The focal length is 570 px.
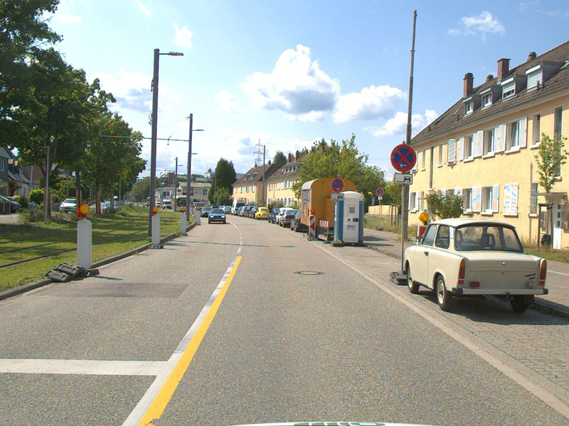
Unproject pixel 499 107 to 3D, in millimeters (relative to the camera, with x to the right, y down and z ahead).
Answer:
(11259, -5285, 29606)

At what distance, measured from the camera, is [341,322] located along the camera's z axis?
26.4 feet

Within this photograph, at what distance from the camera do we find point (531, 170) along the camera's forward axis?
2537 centimetres

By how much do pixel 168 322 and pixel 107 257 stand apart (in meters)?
9.86

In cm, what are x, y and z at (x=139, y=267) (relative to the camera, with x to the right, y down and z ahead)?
(-378, 135, 1515)

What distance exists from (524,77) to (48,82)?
997 inches

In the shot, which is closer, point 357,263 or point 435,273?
point 435,273

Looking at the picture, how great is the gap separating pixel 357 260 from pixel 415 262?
24.3 feet

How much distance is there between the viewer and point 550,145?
20463 millimetres

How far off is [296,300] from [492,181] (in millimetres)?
22319

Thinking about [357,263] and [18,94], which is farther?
[18,94]

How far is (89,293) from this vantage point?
10558 millimetres

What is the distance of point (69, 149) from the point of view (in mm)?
42413

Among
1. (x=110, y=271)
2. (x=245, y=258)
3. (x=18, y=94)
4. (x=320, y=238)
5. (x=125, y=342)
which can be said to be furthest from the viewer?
(x=18, y=94)

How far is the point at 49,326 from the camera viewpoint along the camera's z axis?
7.55 meters

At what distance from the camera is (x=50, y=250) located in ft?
65.3

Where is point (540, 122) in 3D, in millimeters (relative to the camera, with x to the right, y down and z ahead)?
(11316, -3807, 24908)

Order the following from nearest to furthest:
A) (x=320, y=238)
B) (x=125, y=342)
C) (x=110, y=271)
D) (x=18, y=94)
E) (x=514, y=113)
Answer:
(x=125, y=342) → (x=110, y=271) → (x=514, y=113) → (x=320, y=238) → (x=18, y=94)

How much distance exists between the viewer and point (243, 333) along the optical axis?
23.5ft

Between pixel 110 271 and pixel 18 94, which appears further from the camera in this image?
pixel 18 94

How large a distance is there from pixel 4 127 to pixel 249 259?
2117cm

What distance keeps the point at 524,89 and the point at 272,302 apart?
23.9 meters

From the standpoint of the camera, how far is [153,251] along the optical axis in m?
20.6
